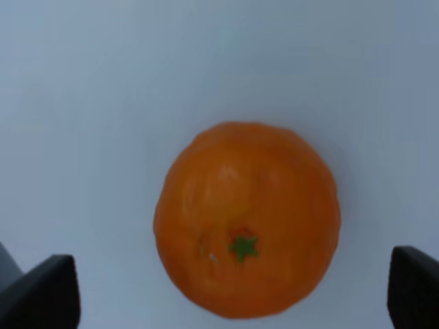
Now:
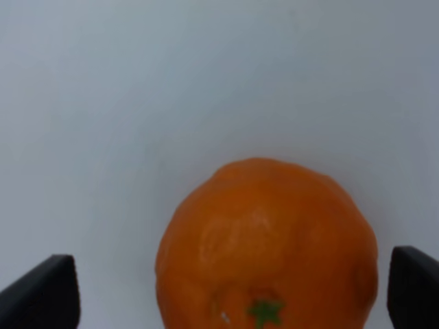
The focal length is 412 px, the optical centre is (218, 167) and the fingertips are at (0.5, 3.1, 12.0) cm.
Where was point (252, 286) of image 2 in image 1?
[229, 228]
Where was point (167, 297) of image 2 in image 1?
[164, 248]
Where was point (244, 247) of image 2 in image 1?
[217, 196]
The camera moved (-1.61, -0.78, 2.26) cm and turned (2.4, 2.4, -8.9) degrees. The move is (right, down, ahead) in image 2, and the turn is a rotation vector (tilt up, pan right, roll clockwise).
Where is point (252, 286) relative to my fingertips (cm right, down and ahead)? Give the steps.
Match in image 1: (229, 228)
Lens distortion: small
Corrected for the turn = (229, 228) rotated by (-2.4, -2.4, 8.9) degrees = (201, 245)
Disparity in x = 201 - 252 = -51 px
Pixels from centre = 201 - 218 = -17 px
Depth = (focal length * move right - pixels from centre * move ahead) / disparity = (412 * (-1.61) - (-17) * 2.26) / (-51) = (-663.32 - (-38.42)) / (-51) = -624.9 / (-51) = 12.3 cm
Right of the camera = (x - centre x) * depth / focal length = (252 - 218) * 12.3 / 412 = 1.0 cm
Down from the camera = (y - centre y) * depth / focal length = (286 - 167) * 12.3 / 412 = 3.6 cm
From the fingertips = (right, down, depth) - fingertips = (1.0, 3.6, 12.3) - (0.5, 3.1, 12.0) = (0.5, 0.5, 0.3) cm
Would the fingertips close on that exact spot? yes
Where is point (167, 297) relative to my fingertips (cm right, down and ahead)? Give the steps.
Match in image 1: (164, 248)
Lens distortion: small
Corrected for the turn = (164, 248) rotated by (-2.4, -2.4, 8.9) degrees = (132, 256)
Disparity in y = 256 - 297 = -41 px
Pixels from centre = 256 - 167 = 89 px
Depth = (focal length * move down - pixels from centre * move ahead) / disparity = (412 * (-0.78) - 89 * 2.26) / (-41) = (-321.36 - 201.14) / (-41) = -522.5 / (-41) = 12.7 cm
Right of the camera = (x - centre x) * depth / focal length = (167 - 218) * 12.7 / 412 = -1.6 cm
Down from the camera = (y - centre y) * depth / focal length = (297 - 167) * 12.7 / 412 = 4.0 cm
From the fingertips = (right, down, depth) - fingertips = (-1.6, 4.0, 12.7) - (0.5, 3.1, 12.0) = (-2.1, 0.9, 0.7) cm
Would the fingertips close on that exact spot? maybe
